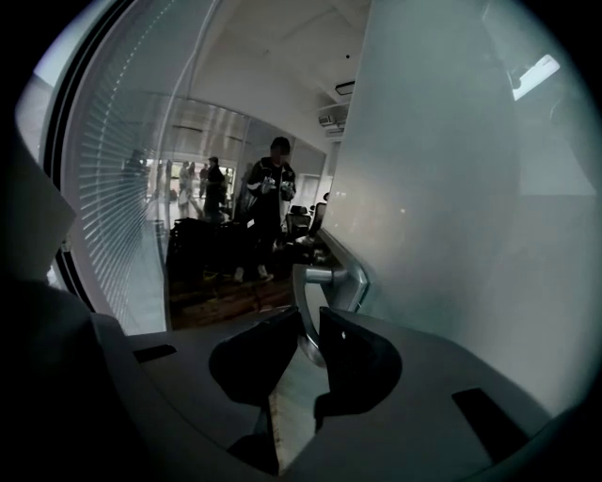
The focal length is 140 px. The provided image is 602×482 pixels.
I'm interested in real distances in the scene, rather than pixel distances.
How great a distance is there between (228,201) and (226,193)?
17.6cm

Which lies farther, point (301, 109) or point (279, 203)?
point (301, 109)

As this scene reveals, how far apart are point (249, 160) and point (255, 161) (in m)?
0.121

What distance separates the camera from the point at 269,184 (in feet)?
3.708

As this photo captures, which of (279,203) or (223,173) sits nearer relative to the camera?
(279,203)

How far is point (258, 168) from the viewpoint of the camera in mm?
1319

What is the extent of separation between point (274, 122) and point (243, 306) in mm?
3237

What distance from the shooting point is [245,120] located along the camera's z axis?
2082 mm

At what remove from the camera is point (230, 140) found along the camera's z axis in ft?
7.036

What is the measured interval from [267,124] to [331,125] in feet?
5.664

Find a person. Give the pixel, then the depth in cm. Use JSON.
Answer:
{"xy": [269, 202], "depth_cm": 140.3}

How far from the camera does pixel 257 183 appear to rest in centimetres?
125.7

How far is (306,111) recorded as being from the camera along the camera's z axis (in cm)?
266.8

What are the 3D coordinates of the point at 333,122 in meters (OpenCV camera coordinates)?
(0.728, -2.942, 2.959)

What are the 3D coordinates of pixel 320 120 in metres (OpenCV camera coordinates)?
(0.400, -3.050, 2.991)

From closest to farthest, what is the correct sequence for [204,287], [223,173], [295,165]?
[204,287]
[223,173]
[295,165]

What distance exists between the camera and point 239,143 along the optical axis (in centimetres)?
225.8

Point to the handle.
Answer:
[324, 278]

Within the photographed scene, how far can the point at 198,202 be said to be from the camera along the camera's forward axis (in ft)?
7.544
